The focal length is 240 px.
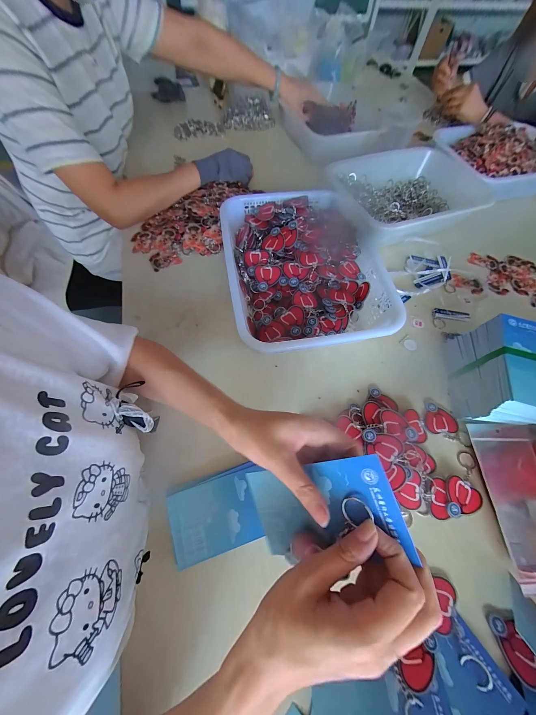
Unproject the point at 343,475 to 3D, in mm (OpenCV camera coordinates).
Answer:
(61, 96, 195)

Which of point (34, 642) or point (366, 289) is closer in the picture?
point (34, 642)

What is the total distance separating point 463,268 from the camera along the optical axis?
53.5cm

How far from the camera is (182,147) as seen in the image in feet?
2.622

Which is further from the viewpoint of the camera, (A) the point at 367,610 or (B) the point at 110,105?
(B) the point at 110,105

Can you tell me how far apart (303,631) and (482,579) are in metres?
0.307

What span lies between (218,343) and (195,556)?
296 millimetres

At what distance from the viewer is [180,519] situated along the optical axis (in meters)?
0.297

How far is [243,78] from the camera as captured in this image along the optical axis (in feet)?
2.189

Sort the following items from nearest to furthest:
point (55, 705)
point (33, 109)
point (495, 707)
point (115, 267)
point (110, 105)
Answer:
point (55, 705), point (495, 707), point (33, 109), point (110, 105), point (115, 267)

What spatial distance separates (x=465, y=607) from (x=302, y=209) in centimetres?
64.6

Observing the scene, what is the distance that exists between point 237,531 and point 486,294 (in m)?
0.652

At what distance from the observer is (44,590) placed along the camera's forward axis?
161 millimetres

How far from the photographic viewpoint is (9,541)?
146 mm

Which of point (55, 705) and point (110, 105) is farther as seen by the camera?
point (110, 105)

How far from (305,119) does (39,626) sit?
3.636ft

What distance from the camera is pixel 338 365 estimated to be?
414 millimetres

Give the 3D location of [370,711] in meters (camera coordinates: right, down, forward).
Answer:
(0.100, 0.346, 0.234)

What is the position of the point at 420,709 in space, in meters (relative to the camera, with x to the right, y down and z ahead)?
(0.149, 0.344, 0.234)

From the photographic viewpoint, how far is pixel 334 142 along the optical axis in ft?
2.164

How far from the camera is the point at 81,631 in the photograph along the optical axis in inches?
6.75

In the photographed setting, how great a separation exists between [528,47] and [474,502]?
1451mm

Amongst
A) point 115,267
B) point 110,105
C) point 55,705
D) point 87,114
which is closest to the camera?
point 55,705
